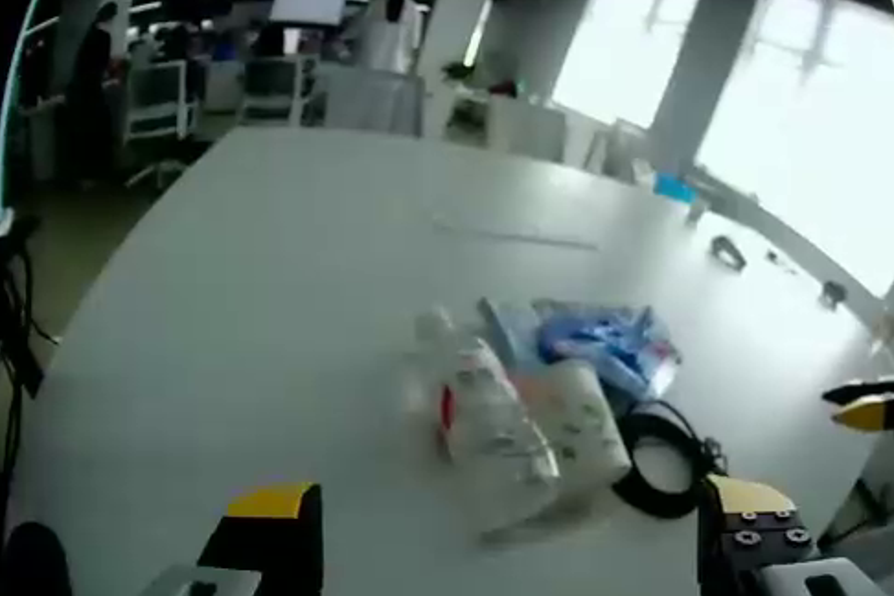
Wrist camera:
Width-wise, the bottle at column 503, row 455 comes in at 5.3 cm.
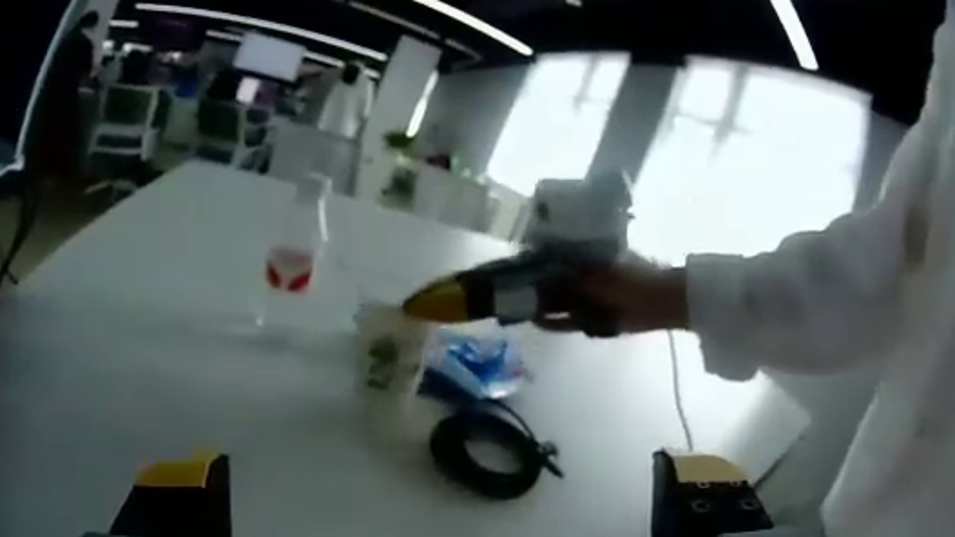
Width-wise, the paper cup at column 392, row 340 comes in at 5.4 cm.
